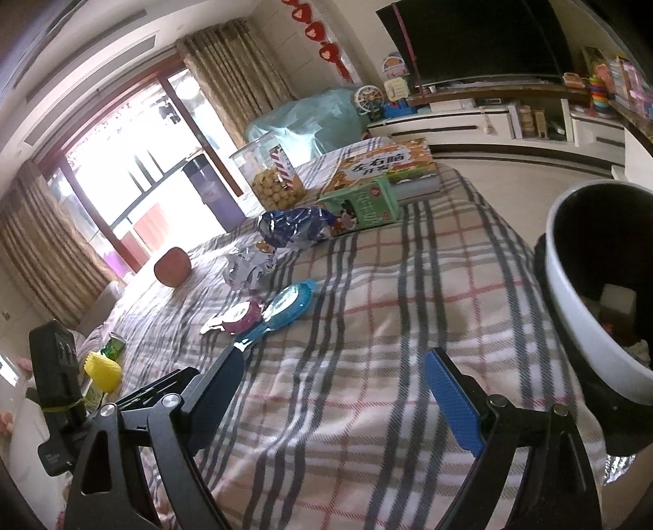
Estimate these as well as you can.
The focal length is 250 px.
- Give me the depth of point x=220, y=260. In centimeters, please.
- 45.3 cm.
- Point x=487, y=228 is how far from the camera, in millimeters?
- 181 mm.
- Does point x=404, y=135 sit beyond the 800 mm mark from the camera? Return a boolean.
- True
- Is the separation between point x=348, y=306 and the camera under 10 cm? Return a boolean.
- False
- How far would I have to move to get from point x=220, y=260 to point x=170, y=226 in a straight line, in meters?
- 3.474 m.
